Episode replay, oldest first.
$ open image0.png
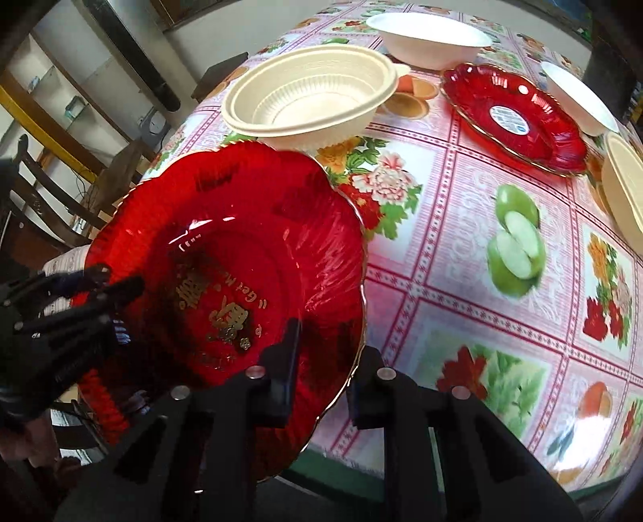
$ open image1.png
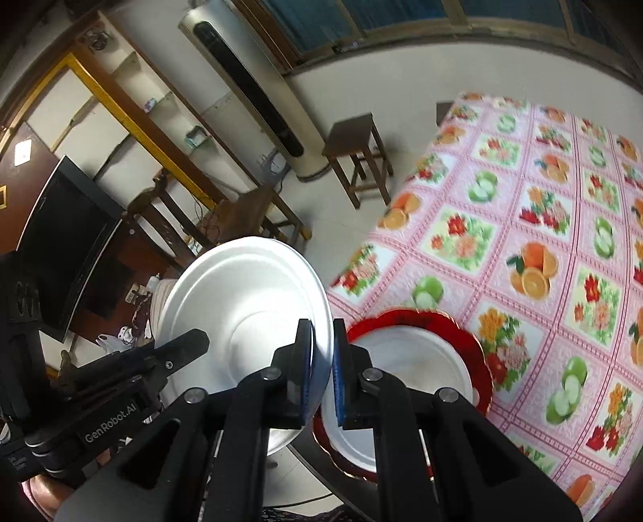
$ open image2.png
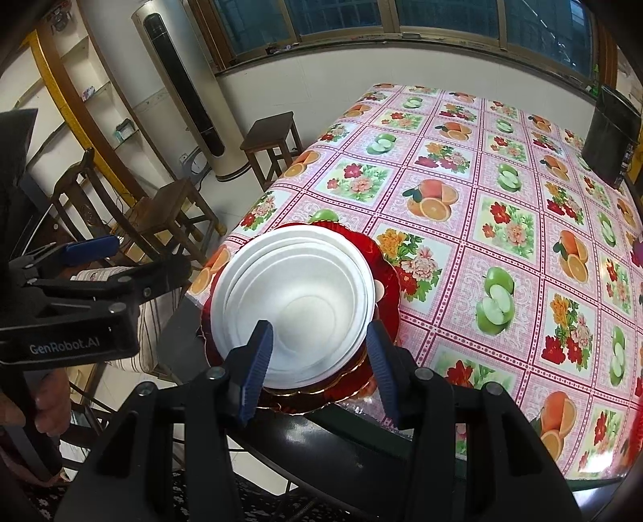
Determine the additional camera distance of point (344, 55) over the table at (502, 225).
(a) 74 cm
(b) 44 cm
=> (a) 74 cm
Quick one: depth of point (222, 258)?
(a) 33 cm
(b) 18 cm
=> (a) 33 cm
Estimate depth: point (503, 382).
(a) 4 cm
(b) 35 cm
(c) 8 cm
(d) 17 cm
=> (d) 17 cm
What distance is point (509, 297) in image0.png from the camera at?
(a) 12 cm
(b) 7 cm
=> (a) 12 cm
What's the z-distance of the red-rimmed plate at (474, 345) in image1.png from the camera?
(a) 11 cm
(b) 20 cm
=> (b) 20 cm
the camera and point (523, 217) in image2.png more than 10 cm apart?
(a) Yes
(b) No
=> (a) Yes
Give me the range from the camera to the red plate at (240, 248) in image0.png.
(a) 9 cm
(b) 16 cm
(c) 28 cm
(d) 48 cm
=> (b) 16 cm
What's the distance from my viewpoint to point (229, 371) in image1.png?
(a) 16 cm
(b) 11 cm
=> (a) 16 cm
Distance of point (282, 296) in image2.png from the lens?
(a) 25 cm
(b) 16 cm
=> (a) 25 cm
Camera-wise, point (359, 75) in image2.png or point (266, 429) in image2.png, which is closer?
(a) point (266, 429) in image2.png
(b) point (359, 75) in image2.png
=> (a) point (266, 429) in image2.png
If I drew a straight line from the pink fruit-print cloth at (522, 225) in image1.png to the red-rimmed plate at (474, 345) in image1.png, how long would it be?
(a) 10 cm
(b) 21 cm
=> (b) 21 cm
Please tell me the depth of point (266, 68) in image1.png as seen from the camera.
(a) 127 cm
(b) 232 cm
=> (a) 127 cm
